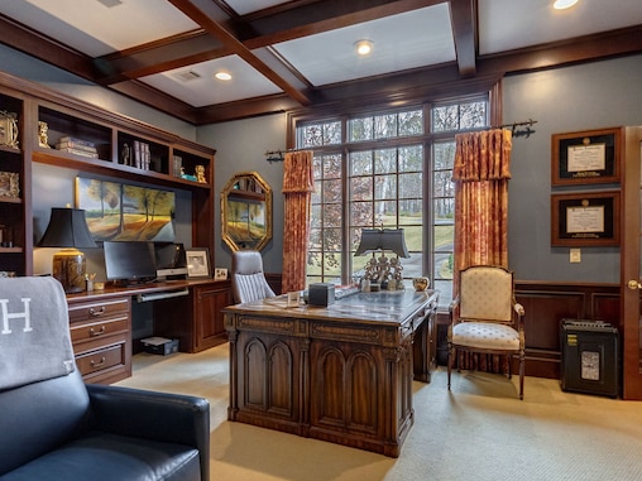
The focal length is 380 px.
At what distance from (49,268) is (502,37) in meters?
4.72

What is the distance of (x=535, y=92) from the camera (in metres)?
3.73

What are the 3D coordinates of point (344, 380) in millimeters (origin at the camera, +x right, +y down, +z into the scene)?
(146, 876, 2352)

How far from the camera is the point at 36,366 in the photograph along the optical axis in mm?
1519

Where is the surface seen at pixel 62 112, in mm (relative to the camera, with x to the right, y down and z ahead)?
(-2292, -1129, 3434)

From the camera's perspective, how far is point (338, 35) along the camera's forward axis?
11.4 feet

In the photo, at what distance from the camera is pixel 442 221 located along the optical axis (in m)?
4.15

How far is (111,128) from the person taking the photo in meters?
3.90

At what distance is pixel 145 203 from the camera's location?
460 cm

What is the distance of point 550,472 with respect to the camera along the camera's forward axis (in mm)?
2059

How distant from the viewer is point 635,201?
3.11 meters

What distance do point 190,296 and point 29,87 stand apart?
2.42 meters

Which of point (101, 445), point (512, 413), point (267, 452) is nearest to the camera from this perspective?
point (101, 445)

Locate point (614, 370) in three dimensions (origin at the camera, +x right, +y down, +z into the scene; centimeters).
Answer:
(241, 107, 309)

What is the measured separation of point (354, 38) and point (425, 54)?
0.79m

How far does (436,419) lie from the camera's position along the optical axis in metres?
2.71

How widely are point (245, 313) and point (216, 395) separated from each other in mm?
1031

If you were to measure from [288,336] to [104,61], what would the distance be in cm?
342

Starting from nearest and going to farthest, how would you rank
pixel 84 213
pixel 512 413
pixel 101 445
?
1. pixel 101 445
2. pixel 512 413
3. pixel 84 213

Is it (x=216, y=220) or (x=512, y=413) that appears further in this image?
(x=216, y=220)

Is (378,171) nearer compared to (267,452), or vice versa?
(267,452)

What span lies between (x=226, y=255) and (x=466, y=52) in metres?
3.64

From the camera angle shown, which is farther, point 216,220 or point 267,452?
point 216,220
